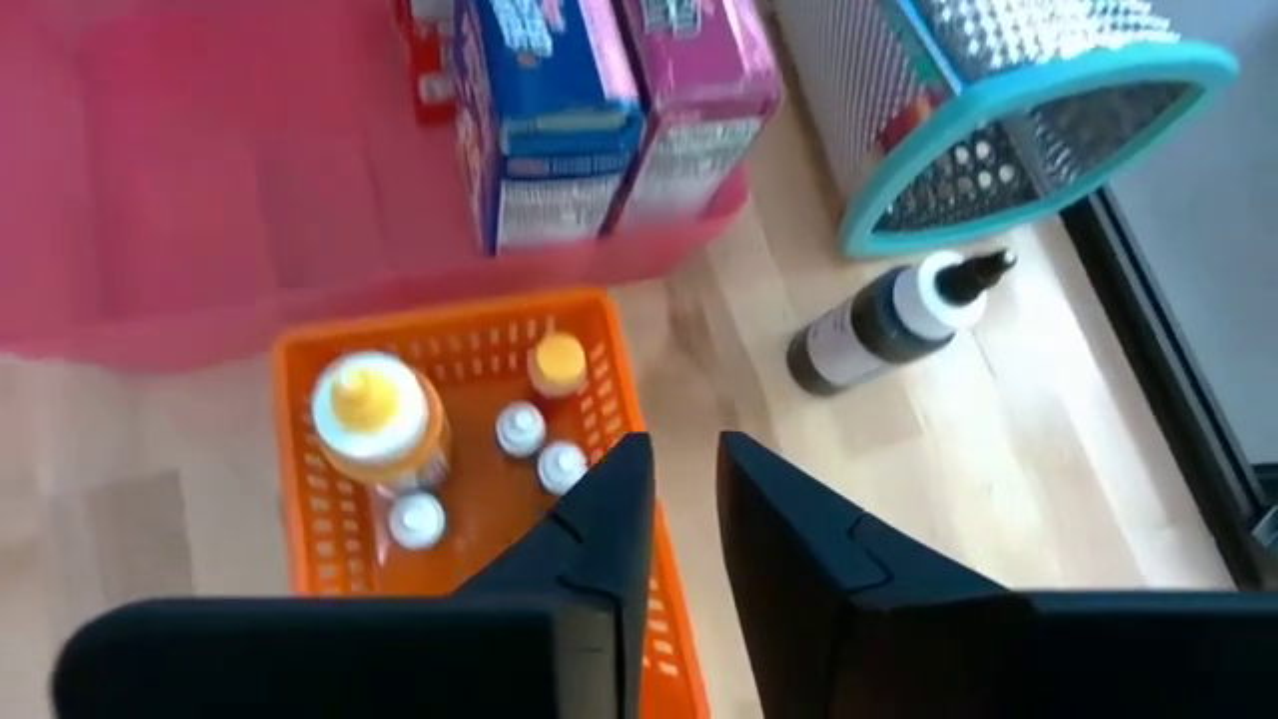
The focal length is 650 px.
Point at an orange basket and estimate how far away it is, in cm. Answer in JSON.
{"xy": [464, 342], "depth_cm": 23.5}
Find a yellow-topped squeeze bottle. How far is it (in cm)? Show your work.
Location: (380, 418)
Edges: (314, 422), (446, 422)
Size in pixels = 446 - 314 = 132 px
Actual size: about 3.5 cm
Distance from the camera = focal length * actual size / size in pixels = 650 * 3.5 / 132 = 17.2 cm
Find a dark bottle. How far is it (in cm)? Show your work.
Location: (899, 320)
Edges: (882, 274), (923, 356)
Size in pixels = sqrt((923 - 882)^2 + (356 - 274)^2) = 92 px
Actual size: about 3.3 cm
Distance from the camera = focal length * actual size / size in pixels = 650 * 3.3 / 92 = 23.3 cm
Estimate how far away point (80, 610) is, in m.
0.219
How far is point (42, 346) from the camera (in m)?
0.186
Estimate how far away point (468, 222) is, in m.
0.288
